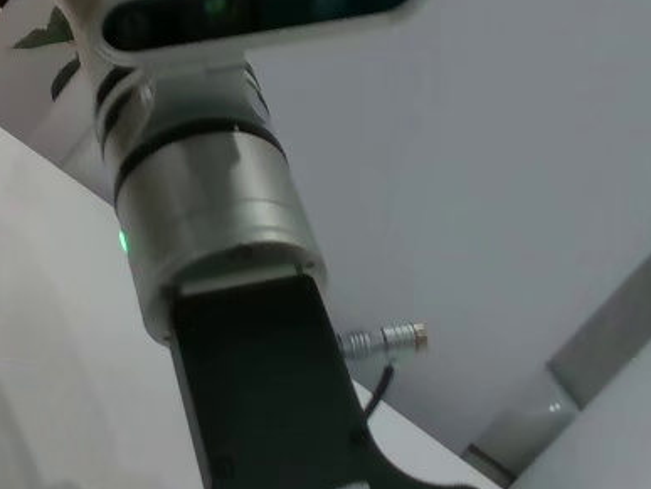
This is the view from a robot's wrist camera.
Which of the spot at pixel (201, 353) and the spot at pixel (10, 42) is at the greater distance from the camera?

The spot at pixel (10, 42)

Can you measure the spot at pixel (281, 288) to the spot at pixel (344, 268) in centimeters?

46.7 centimetres

Given 31 centimetres, is the spot at pixel (281, 288) nearer the camera than that?

Yep

Less than 40 centimetres between the lens and the spot at pixel (221, 9)?

Yep

From the viewpoint of this shot, is the spot at pixel (344, 268) under 100 centimetres away?

Yep

The spot at pixel (572, 274): less than 100 centimetres from camera?

Yep

Need depth of the spot at pixel (143, 251) from the camera. Answer in centimeters.

25.0 centimetres

